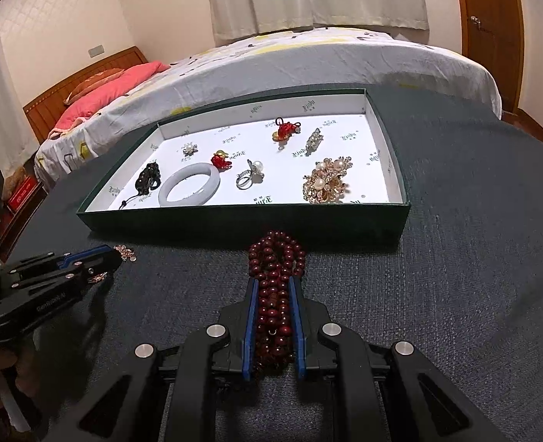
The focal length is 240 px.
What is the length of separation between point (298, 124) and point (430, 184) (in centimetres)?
16.8

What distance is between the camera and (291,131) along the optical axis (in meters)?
0.258

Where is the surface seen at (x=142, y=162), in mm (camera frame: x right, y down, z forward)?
(-198, -91, 319)

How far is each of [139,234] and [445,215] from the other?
26.9cm

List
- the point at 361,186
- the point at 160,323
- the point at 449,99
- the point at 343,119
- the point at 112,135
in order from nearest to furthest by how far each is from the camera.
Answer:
1. the point at 160,323
2. the point at 361,186
3. the point at 343,119
4. the point at 449,99
5. the point at 112,135

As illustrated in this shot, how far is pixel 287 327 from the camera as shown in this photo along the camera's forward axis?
0.331 feet

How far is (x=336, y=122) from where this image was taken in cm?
26.5

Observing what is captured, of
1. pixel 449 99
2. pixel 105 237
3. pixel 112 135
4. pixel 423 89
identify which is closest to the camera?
pixel 105 237

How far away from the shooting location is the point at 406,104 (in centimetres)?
29.8

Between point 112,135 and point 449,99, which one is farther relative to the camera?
point 112,135

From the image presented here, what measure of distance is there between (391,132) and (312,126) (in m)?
0.095

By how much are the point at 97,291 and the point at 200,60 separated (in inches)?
47.47

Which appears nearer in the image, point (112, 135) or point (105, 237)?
point (105, 237)

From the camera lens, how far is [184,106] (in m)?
0.555

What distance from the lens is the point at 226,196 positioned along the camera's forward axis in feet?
0.690

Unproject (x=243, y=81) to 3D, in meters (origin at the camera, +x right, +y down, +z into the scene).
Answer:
(-0.066, -0.330, 0.490)

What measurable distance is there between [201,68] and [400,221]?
619 mm

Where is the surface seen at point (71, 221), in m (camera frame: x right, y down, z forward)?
(-0.319, -0.002, 0.278)

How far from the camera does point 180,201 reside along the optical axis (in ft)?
0.695

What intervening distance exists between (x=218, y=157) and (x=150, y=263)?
0.429ft

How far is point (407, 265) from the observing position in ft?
0.423

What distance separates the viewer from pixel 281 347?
9.6cm

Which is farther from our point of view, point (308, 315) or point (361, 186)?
point (361, 186)
